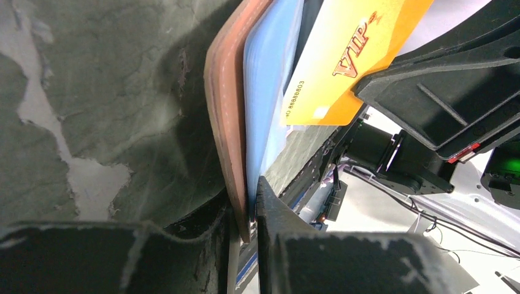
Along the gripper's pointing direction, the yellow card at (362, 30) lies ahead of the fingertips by 4.0 cm.
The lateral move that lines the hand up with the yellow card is 5.4 cm to the right.
